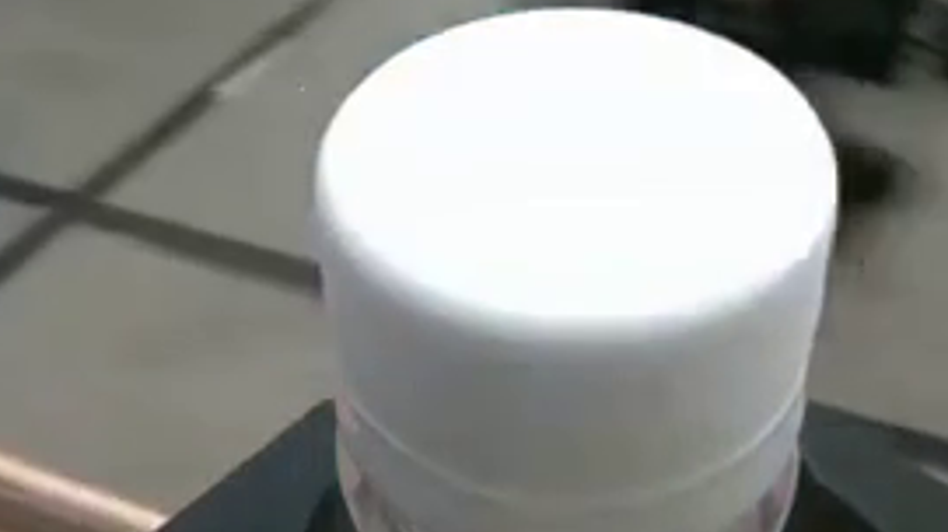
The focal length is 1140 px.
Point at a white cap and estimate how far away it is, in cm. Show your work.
Position in the image: (578, 166)
Endpoints: (327, 294), (820, 294)
Apparent span = 820 − 327 = 493 px
Real span ≈ 2.9 cm
Depth = focal length × real span ÷ apparent span = 1140 × 2.9 ÷ 493 = 6.7 cm
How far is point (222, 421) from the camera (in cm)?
180.5
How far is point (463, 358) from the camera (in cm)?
6.3
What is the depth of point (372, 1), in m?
2.967
